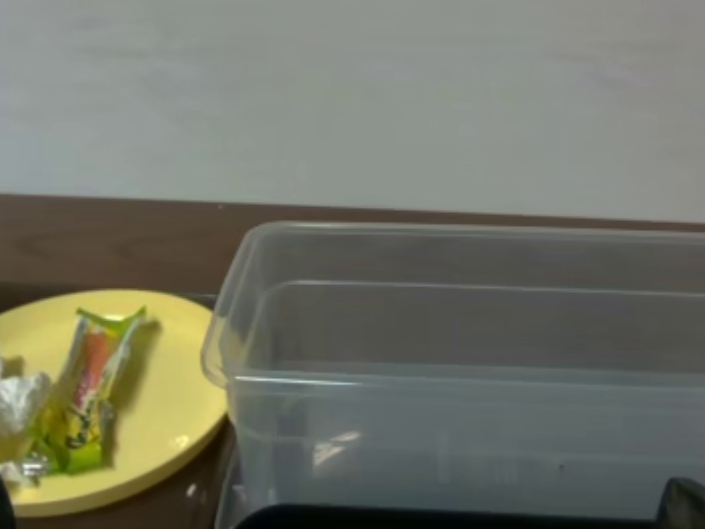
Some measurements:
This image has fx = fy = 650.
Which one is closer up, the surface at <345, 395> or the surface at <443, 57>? the surface at <345, 395>
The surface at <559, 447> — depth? 24.2 centimetres
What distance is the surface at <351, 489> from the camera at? 25.5 centimetres
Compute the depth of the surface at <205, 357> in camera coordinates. 23.8 centimetres
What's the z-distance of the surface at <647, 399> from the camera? 23.0 centimetres
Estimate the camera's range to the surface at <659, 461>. 24.7 centimetres
